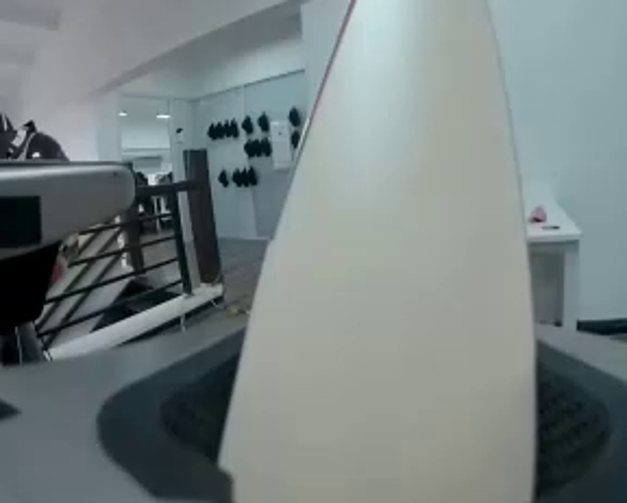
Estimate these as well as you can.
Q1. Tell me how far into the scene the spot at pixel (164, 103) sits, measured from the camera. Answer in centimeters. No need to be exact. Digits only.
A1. 562

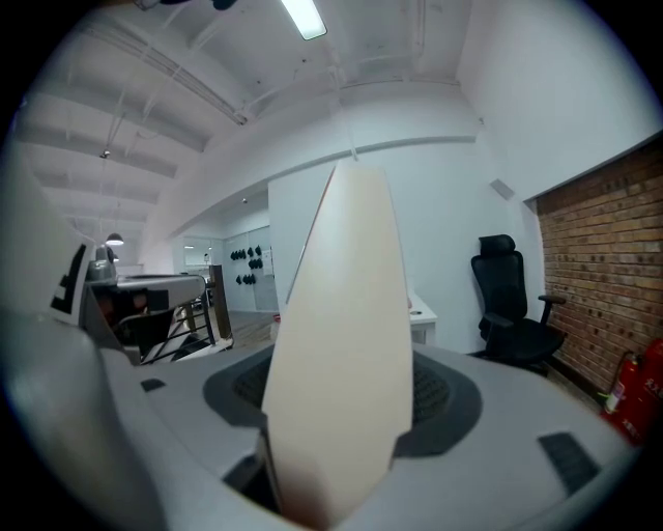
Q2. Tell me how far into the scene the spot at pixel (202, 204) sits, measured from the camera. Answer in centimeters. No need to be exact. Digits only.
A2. 213

